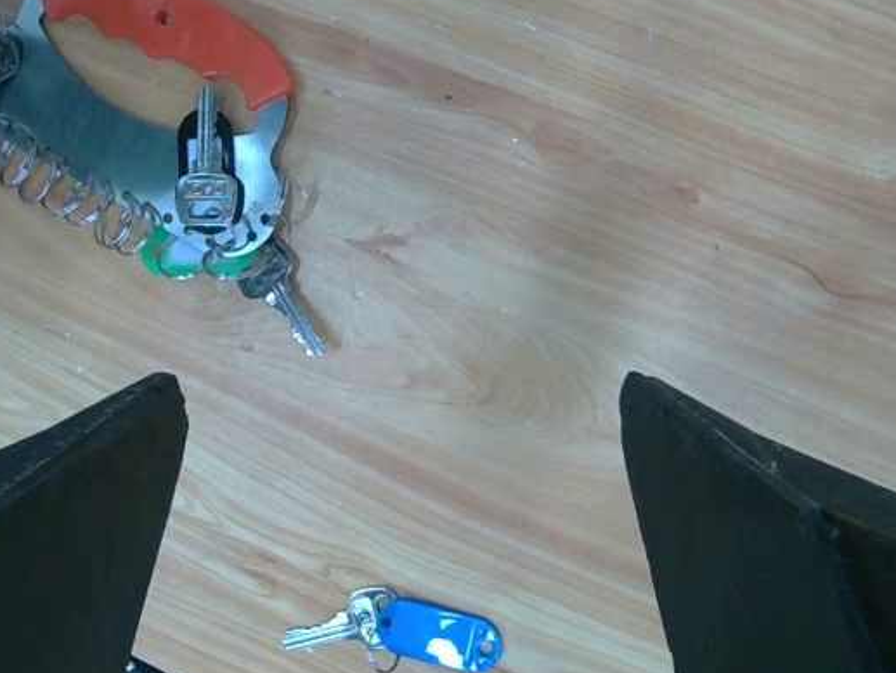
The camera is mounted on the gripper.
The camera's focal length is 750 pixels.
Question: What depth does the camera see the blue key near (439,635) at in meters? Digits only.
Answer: 0.286

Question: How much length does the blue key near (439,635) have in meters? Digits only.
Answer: 0.049

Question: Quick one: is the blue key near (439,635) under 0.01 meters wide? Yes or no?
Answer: no

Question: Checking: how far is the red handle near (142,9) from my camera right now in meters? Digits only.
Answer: 0.291

